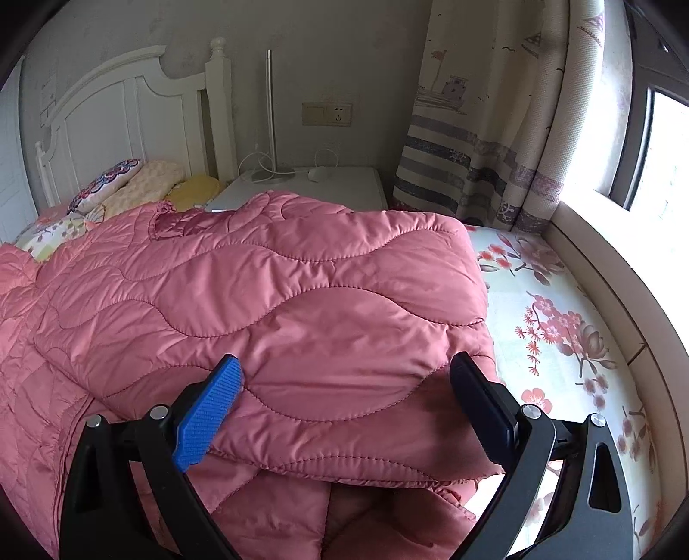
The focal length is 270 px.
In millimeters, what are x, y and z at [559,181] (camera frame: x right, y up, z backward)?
(271, 131, -237)

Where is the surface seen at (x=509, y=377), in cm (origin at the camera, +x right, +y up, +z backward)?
(11.3, -6.5, -15.2)

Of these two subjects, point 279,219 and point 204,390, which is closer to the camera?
point 204,390

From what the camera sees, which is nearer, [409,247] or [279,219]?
[409,247]

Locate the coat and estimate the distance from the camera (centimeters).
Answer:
[279,310], 13.6 centimeters

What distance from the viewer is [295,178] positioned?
2.605 feet

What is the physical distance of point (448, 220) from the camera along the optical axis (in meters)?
0.181

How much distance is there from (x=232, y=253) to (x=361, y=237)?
85 millimetres

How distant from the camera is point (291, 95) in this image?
726 millimetres

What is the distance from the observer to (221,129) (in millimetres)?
750

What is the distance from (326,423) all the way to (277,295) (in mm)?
74

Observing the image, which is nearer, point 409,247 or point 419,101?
point 409,247

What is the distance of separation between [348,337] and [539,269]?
0.844 feet

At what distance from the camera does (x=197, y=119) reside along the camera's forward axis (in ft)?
2.350

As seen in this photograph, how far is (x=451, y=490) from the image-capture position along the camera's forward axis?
7.3cm

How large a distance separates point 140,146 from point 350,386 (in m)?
1.232

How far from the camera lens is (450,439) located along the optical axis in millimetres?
84

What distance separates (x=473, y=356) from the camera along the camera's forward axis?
118mm
